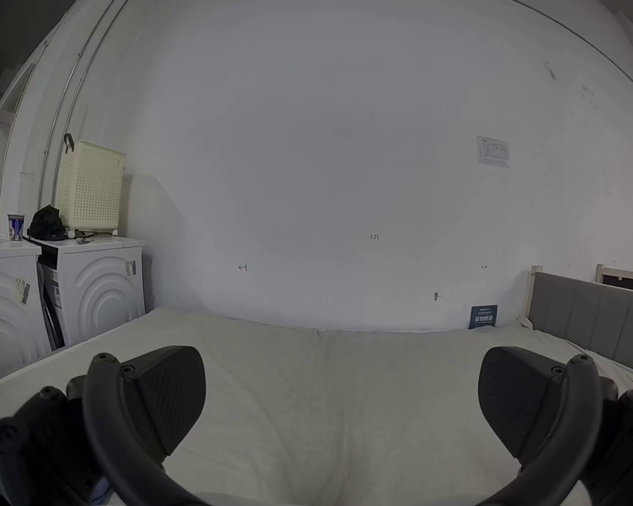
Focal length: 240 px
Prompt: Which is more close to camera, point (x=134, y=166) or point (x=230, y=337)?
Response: point (x=230, y=337)

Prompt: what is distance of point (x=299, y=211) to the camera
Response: 116.3 cm

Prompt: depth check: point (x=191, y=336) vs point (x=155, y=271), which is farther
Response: point (x=155, y=271)

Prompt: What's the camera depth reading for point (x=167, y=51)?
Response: 116.4 cm

